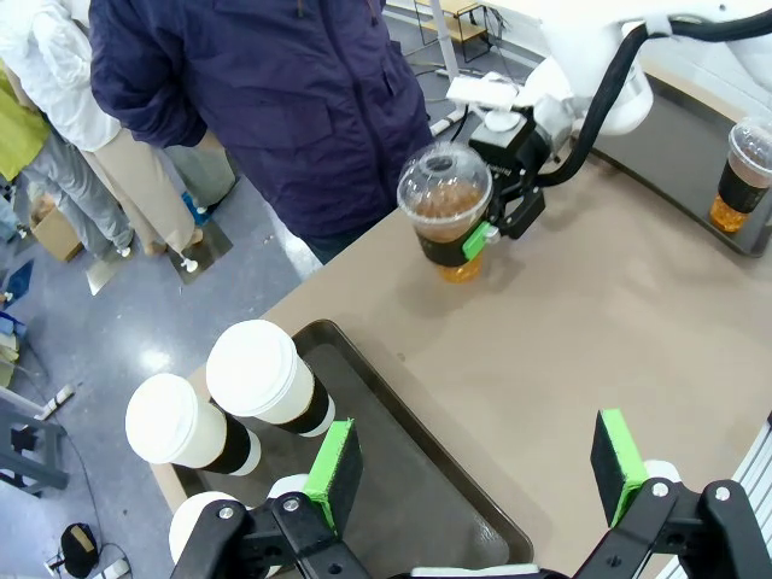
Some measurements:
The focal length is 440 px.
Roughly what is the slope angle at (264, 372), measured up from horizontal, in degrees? 10
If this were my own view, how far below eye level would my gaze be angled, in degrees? 57
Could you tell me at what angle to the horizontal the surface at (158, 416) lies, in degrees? 1
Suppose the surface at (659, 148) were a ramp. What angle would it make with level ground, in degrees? 0
